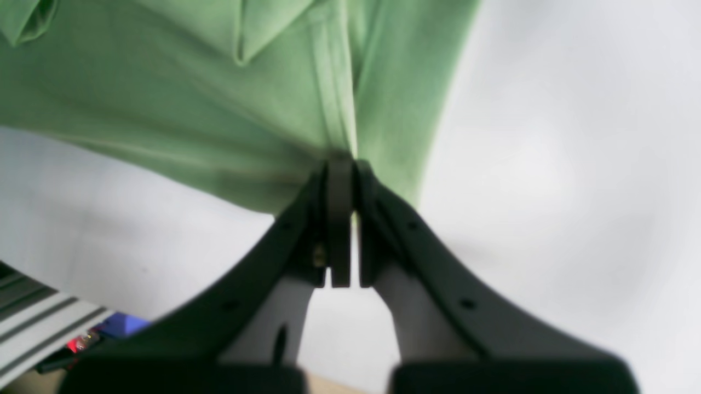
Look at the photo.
viewer distance to the spot at x=178, y=324 (centimeters) = 5.2
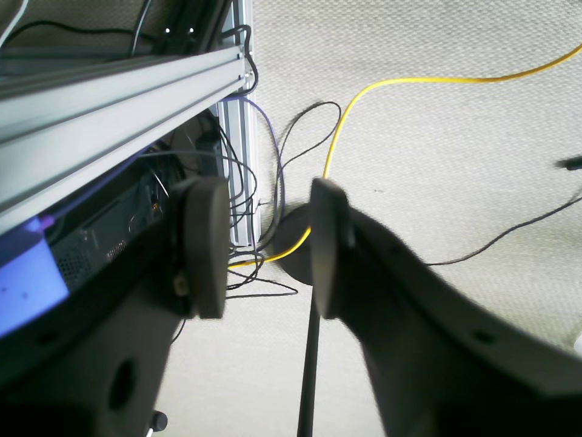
viewer distance to the spot at x=424, y=325 (centimeters) = 6.3
